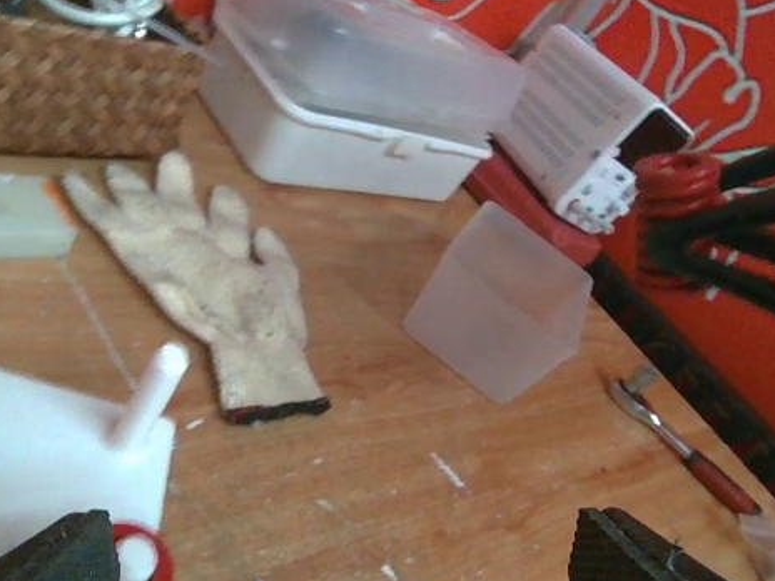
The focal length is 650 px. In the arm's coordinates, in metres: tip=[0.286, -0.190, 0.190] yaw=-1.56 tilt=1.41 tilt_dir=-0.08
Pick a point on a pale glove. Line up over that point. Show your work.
Pale glove: at (229, 294)
Spot straight below the gripper: below the picture
Error right in the picture ~ 0.006 m
Error up in the picture ~ 0.257 m
Picture right, in the arm's axes = (cos(yaw), sin(yaw)) = (cos(-1.56), sin(-1.56)) = (0.011, -1.000)
Picture up, in the arm's axes = (-sin(yaw), cos(yaw)) = (1.000, 0.011)
Move = error right * picture right + error up * picture up = 0.006 * (0.011, -1.000) + 0.257 * (1.000, 0.011) = (0.257, -0.003) m
Target = tip + move = (0.286, -0.190) + (0.257, -0.003) = (0.543, -0.193) m
Length of the move = sqrt(0.257**2 + (-0.003)**2) = 0.257 m
Lined up to begin with (within 0.02 m)? 0.257 >= 0.02, so no
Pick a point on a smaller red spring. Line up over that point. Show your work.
Smaller red spring: at (678, 186)
Spot straight below the gripper: below the picture
Error right in the picture ~ 0.115 m
Error up in the picture ~ 0.158 m
Picture right, in the arm's axes = (cos(yaw), sin(yaw)) = (cos(-1.56), sin(-1.56)) = (0.011, -1.000)
Picture up, in the arm's axes = (-sin(yaw), cos(yaw)) = (1.000, 0.011)
Move = error right * picture right + error up * picture up = 0.115 * (0.011, -1.000) + 0.158 * (1.000, 0.011) = (0.159, -0.113) m
Target = tip + move = (0.286, -0.190) + (0.159, -0.113) = (0.445, -0.303) m
Length of the move = sqrt(0.159**2 + (-0.113)**2) = 0.195 m
Lined up to begin with (within 0.02 m)? 0.195 >= 0.02, so no
